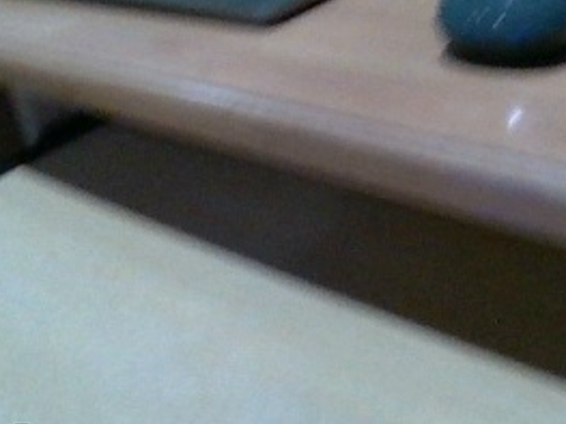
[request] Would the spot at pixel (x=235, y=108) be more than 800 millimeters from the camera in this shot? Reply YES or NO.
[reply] NO
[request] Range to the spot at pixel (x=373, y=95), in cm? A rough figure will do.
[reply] The depth is 32 centimeters.
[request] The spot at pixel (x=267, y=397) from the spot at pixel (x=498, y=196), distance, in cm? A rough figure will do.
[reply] Roughly 12 centimeters in a straight line.
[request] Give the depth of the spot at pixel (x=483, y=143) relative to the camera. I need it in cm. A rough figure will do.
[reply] 28 centimeters, roughly.
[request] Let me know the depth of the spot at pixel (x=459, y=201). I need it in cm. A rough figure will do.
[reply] About 28 centimeters from the camera.
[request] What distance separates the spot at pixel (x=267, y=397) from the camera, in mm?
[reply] Depth: 323 millimeters.
